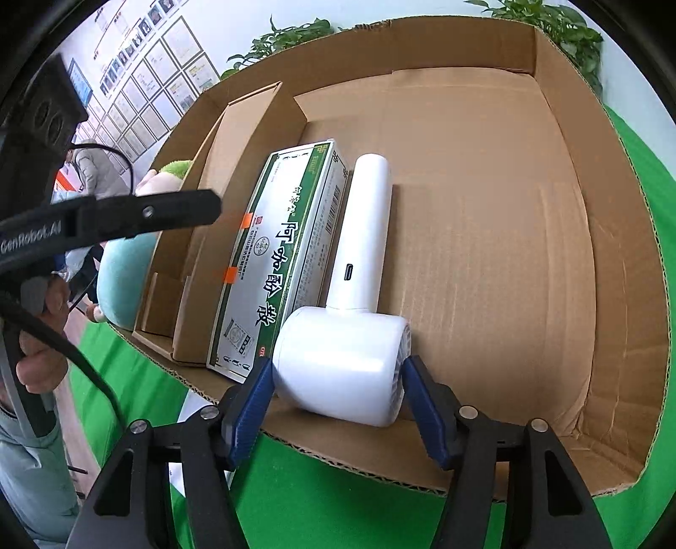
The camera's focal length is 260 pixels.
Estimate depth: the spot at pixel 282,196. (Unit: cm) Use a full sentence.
The camera is separated from the spot at pixel 282,196 by 15.5 cm.
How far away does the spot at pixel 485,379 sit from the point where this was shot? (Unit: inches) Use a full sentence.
The range from the camera to the spot at pixel 485,379 is 4.4 in.
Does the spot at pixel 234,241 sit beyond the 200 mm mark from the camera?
No
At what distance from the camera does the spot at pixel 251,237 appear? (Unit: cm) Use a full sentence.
The spot at pixel 251,237 appears at a camera distance of 15.7 cm.
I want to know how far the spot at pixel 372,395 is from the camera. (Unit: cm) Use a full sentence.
The spot at pixel 372,395 sits 9.4 cm from the camera.
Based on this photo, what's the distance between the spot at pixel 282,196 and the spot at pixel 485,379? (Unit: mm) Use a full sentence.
The distance from the spot at pixel 282,196 to the spot at pixel 485,379 is 159 mm.
